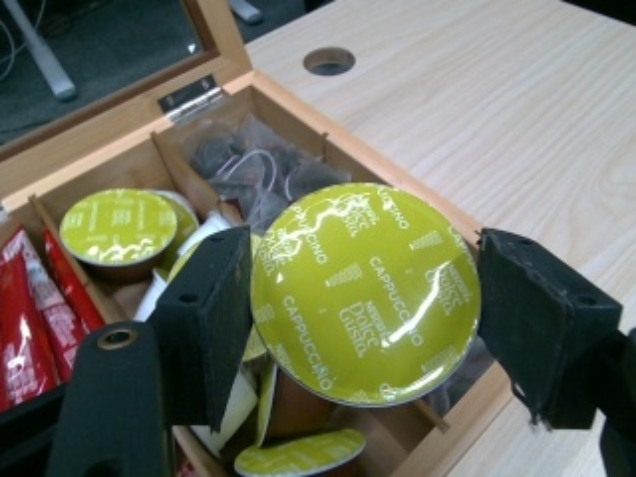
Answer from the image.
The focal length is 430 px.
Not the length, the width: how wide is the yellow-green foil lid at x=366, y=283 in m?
0.045 m

